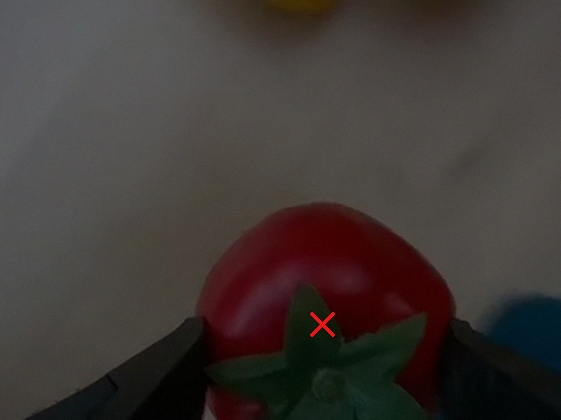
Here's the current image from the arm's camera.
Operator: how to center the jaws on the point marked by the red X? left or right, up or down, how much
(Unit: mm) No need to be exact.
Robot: right by 0 / up by 15
